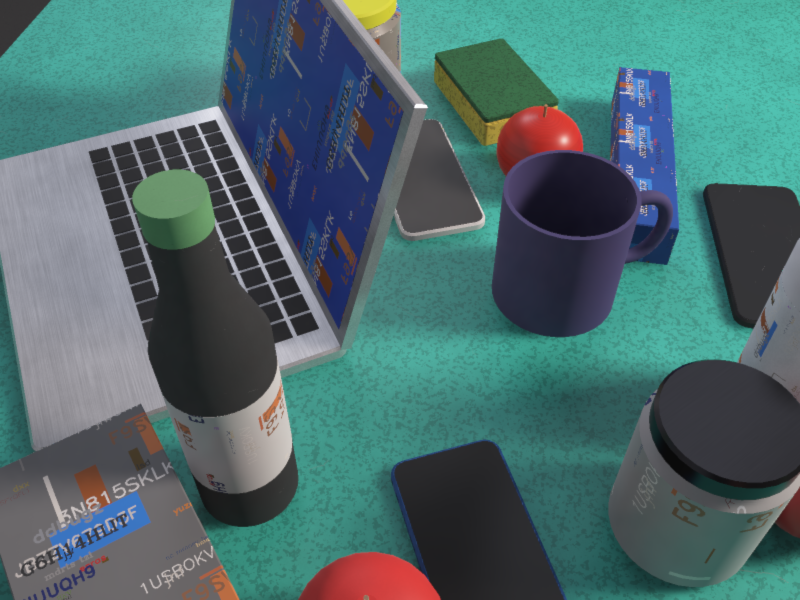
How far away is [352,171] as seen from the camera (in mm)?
513

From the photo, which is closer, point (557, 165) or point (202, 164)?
point (557, 165)

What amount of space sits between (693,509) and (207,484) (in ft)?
0.83

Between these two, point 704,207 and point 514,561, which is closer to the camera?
point 514,561

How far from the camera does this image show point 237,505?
465 millimetres

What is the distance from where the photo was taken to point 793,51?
2.707 ft

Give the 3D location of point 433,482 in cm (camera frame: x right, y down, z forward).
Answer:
(2.0, 10.9, 49.5)

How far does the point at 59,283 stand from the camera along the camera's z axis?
0.60 metres

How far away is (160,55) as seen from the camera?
822 millimetres

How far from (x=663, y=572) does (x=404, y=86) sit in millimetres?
301

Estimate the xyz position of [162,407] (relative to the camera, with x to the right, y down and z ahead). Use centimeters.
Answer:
(-15.2, 6.9, 52.7)

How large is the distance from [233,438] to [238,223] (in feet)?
0.86

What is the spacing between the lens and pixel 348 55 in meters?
0.50

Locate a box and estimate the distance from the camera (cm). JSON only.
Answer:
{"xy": [646, 147], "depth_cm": 66.1}

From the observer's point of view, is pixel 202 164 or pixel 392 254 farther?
pixel 202 164

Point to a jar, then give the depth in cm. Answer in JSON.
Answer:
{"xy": [706, 472], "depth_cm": 38.3}

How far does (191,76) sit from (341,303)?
14.50 inches

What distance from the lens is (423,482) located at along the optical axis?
0.49 meters

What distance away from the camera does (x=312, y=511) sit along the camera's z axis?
491 millimetres
